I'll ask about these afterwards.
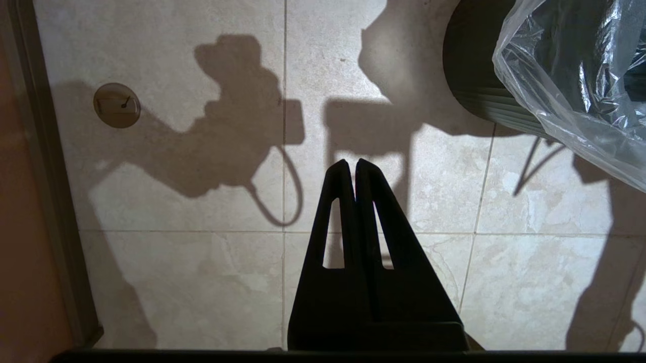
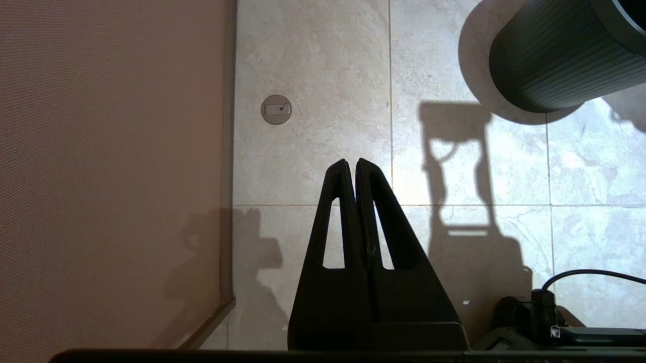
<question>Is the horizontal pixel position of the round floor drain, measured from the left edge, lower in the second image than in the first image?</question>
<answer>no</answer>
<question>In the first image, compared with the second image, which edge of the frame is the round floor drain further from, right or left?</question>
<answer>right</answer>
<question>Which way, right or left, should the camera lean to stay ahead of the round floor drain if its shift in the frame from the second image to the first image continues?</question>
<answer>left</answer>
